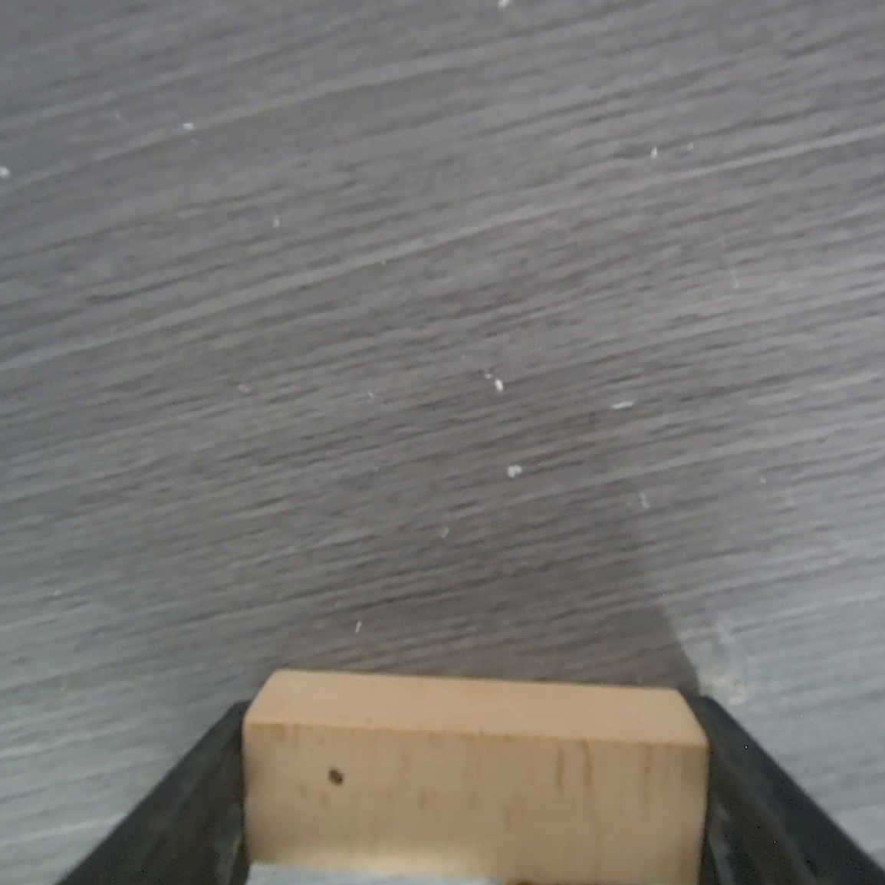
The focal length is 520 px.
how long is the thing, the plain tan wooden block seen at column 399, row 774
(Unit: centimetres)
about 7.1 cm
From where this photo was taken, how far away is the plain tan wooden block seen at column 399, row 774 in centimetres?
about 7.9 cm
